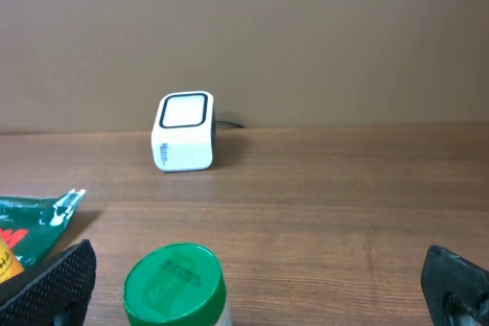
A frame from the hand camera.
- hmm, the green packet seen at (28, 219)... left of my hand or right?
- Left
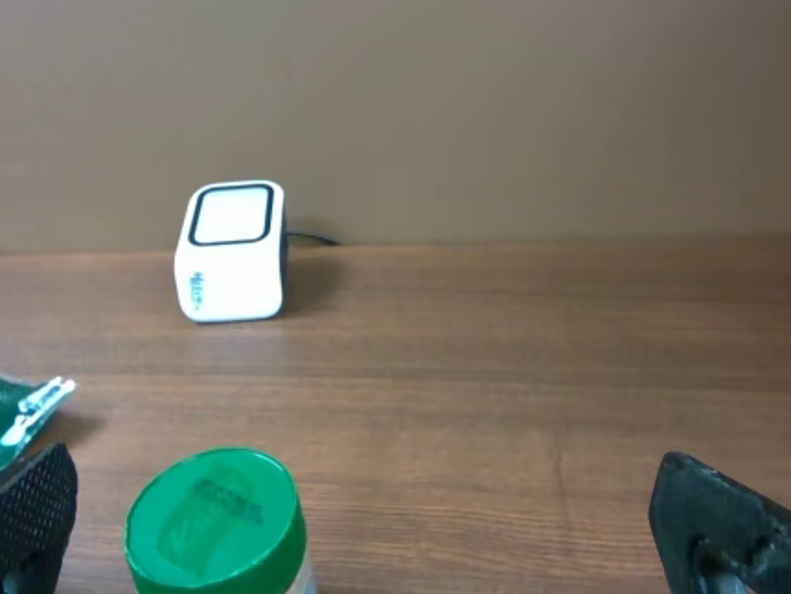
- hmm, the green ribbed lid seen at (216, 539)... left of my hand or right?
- Left
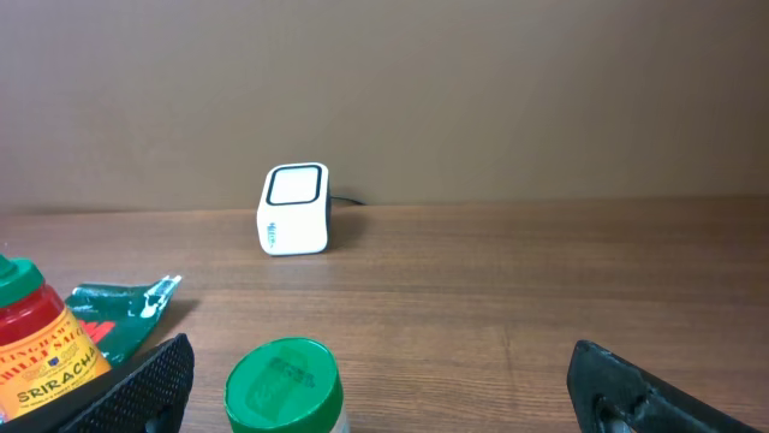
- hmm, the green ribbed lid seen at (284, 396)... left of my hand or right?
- Left
